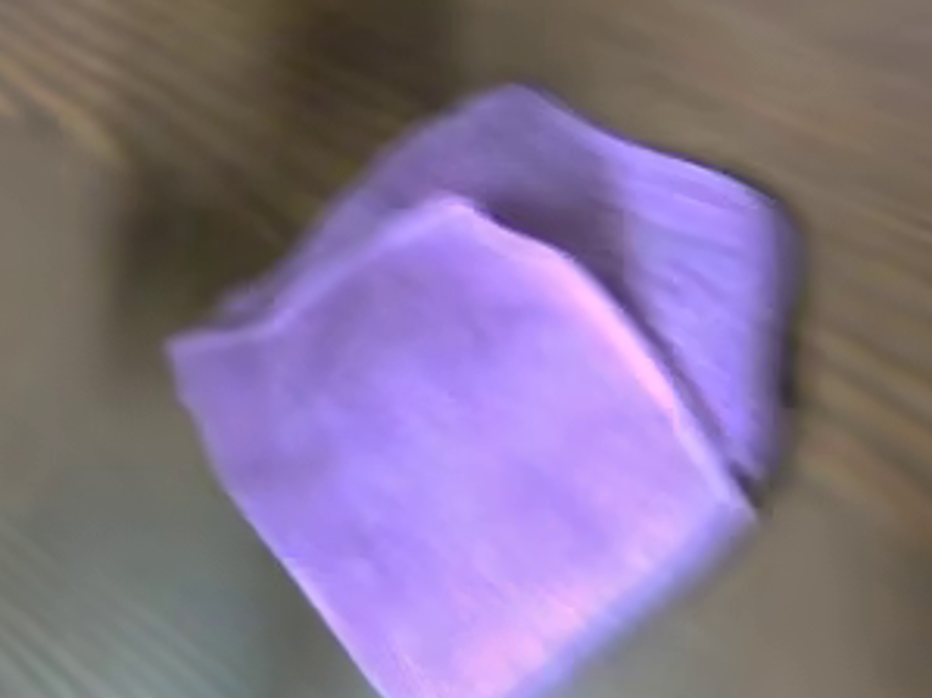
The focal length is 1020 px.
Input: 400 mm of clearance, enough for the lilac terry cloth at 490,412? Return JSON.
Output: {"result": true}
Input: Compute the depth of the lilac terry cloth at 490,412 in camera coordinates. Answer in millimeters. No need to be exact. Return JSON.
Output: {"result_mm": 281}
